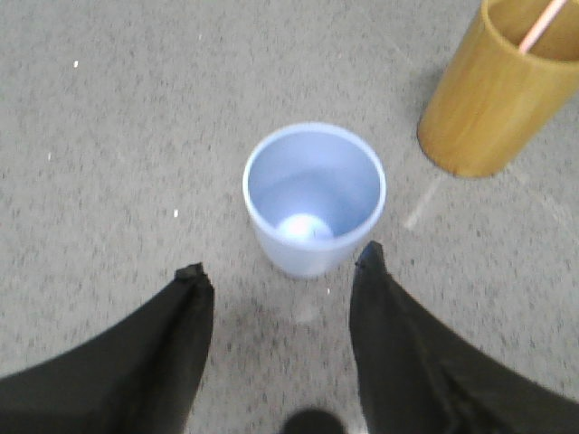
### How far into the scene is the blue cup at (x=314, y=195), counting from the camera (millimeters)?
roughly 318 mm

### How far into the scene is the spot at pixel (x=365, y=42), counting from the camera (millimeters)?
roughly 435 mm

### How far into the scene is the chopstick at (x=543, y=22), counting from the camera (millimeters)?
roughly 292 mm

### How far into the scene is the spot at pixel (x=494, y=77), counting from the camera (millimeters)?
roughly 276 mm

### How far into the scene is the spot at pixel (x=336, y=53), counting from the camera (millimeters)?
roughly 427 mm

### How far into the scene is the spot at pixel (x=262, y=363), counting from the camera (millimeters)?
roughly 298 mm

